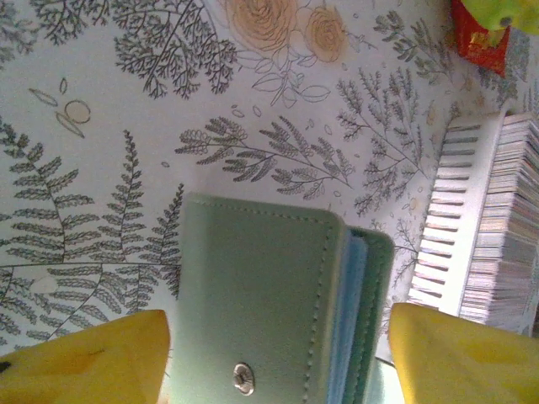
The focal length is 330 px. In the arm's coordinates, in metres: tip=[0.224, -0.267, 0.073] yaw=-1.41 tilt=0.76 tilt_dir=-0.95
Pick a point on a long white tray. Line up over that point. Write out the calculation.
Long white tray: pixel (450, 211)
Going straight down, the gripper lands at: (278, 322)
Offset right in the picture ≈ 0.196 m
Offset up in the picture ≈ 0.003 m
Picture right, in the arm's axes = (cos(yaw), sin(yaw)) = (cos(-1.41), sin(-1.41)) = (0.160, -0.987)
Picture up, in the arm's axes = (-sin(yaw), cos(yaw)) = (0.987, 0.160)
Move = offset right × picture right + offset up × picture up = 0.196 × (0.160, -0.987) + 0.003 × (0.987, 0.160) = (0.034, -0.193) m
Goal = tip + move = (0.224, -0.267) + (0.034, -0.193) = (0.258, -0.460) m
Distance to move = √(0.034² + (-0.193)²) = 0.196 m
Already lined up (within 0.02 m)? 0.196 ≥ 0.02, so no
